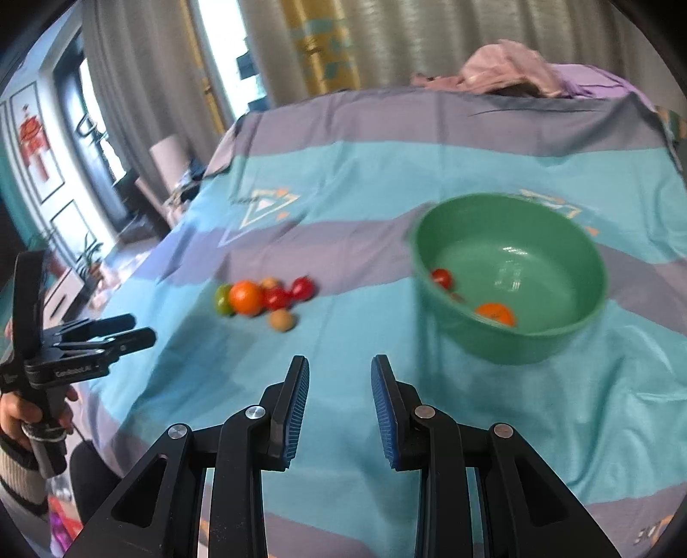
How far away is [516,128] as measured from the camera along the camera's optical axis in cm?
38.7

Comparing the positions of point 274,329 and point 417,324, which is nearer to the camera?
point 417,324

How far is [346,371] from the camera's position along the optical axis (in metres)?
0.225

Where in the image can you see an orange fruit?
[496, 314]

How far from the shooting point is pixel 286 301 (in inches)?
11.97

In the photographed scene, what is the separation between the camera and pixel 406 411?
0.259 ft

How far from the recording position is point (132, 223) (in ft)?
5.792

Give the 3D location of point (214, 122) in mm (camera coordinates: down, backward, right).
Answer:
(-794, -925, -592)

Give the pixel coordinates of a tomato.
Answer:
[441, 277]

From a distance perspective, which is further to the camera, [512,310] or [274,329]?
[274,329]

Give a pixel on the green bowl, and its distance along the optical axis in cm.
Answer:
[472,340], 19.3 cm

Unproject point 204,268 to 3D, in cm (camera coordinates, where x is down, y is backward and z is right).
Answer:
(-4.4, -40.8, -23.5)

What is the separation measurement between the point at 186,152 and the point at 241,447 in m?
1.411

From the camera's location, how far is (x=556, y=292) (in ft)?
0.745

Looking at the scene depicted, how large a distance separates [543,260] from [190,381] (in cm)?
43.3

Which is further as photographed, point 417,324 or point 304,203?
point 304,203

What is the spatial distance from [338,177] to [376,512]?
535 mm

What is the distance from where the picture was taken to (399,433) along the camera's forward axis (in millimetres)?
71

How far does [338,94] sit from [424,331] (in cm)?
58.3

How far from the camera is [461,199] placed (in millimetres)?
271
